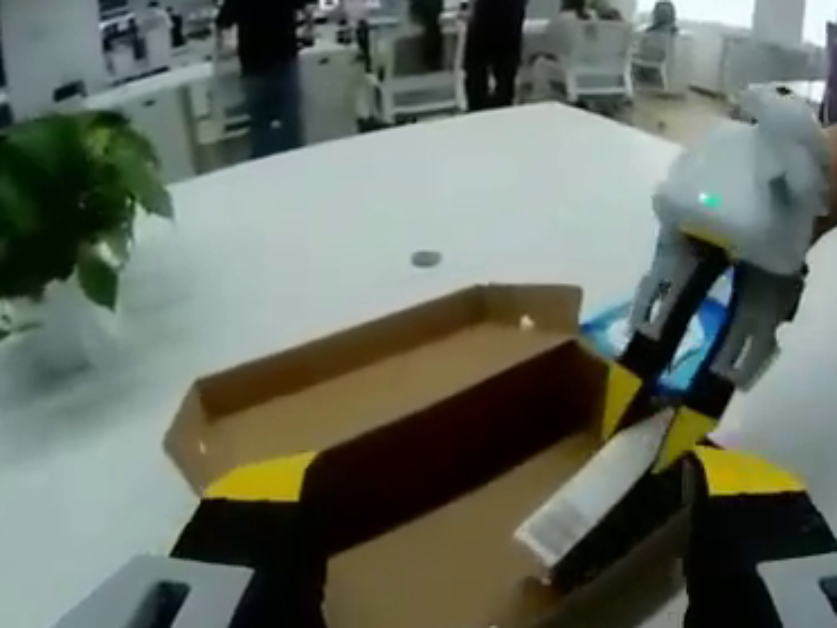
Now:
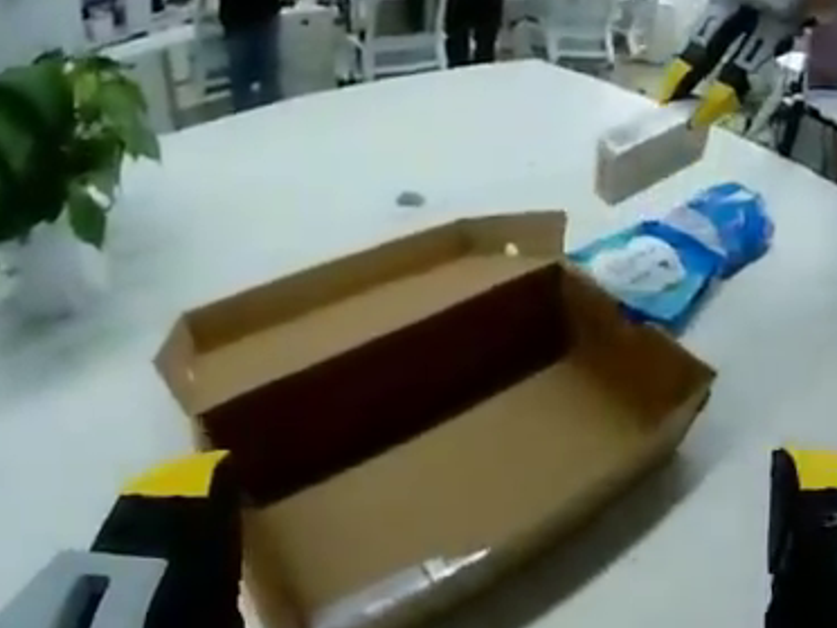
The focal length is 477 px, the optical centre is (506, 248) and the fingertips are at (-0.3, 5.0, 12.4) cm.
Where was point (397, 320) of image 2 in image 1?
[408, 405]
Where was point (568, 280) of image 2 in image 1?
[582, 356]
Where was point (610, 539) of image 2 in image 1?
[618, 619]
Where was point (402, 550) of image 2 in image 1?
[412, 627]
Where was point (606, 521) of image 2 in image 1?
[615, 601]
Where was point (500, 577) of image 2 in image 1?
out of view
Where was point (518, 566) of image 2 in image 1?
out of view
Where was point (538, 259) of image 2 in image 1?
[554, 336]
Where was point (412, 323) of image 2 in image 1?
[424, 408]
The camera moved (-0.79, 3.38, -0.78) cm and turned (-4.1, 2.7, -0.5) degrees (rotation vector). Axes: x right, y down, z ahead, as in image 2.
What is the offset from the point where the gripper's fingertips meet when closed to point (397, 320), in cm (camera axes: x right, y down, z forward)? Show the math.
Same point in image 1: (408, 405)
Lens distortion: too large to triangulate
Depth ~ 31.0 cm
Right of the camera ~ -7.3 cm
Down from the camera ~ 4.8 cm
Offset = (right, down, depth) - fingertips = (-7.3, 4.8, 31.0) - (-0.3, 5.0, 12.4) = (-7.0, -0.2, 18.6) cm
Between the fingers? no
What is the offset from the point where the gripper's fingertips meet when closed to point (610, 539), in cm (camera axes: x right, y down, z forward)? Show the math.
Same point in image 1: (618, 619)
Lens distortion: too large to triangulate
Depth ~ 26.6 cm
Right of the camera ~ 6.9 cm
Down from the camera ~ 19.2 cm
Offset = (right, down, depth) - fingertips = (6.9, 19.2, 26.6) - (-0.3, 5.0, 12.4) = (7.2, 14.2, 14.2) cm
Between the fingers? no
